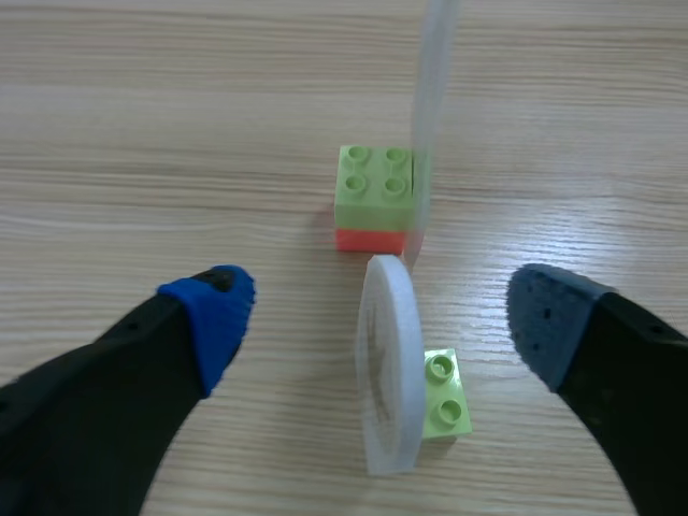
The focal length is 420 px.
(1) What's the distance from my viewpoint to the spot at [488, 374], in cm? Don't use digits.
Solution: eighteen centimetres
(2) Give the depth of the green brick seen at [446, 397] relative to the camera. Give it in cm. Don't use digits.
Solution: fifteen centimetres
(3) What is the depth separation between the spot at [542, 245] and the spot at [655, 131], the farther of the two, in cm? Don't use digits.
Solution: three centimetres
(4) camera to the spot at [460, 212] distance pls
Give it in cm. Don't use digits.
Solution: twenty-two centimetres
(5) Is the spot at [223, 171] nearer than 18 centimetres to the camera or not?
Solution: no
